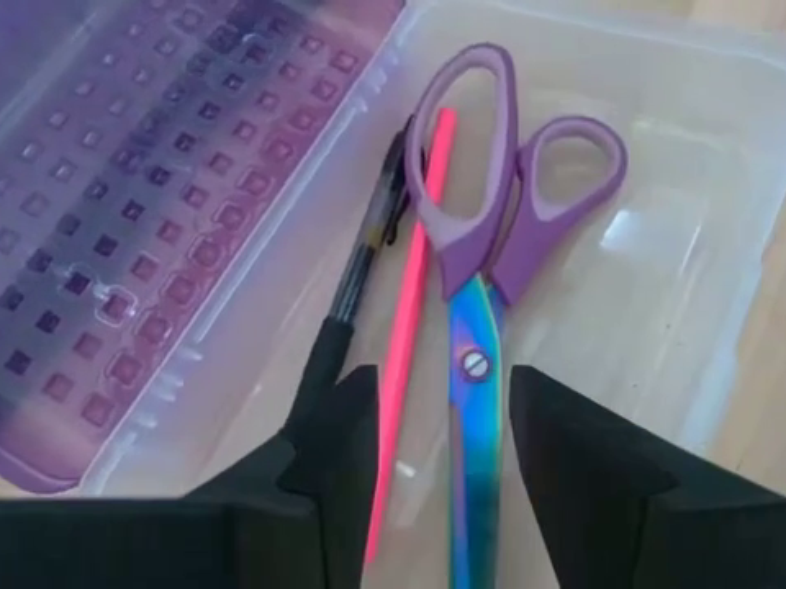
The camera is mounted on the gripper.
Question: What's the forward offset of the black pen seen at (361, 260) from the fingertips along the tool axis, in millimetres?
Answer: 80 mm

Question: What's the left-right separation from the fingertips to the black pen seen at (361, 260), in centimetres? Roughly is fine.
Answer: 2 cm to the left

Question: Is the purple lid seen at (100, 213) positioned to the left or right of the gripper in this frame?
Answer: Left

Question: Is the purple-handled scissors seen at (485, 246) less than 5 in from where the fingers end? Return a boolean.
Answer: True

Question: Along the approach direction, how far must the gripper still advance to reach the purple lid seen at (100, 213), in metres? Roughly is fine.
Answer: 0.10 m

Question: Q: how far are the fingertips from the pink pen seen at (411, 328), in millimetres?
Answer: 61 mm

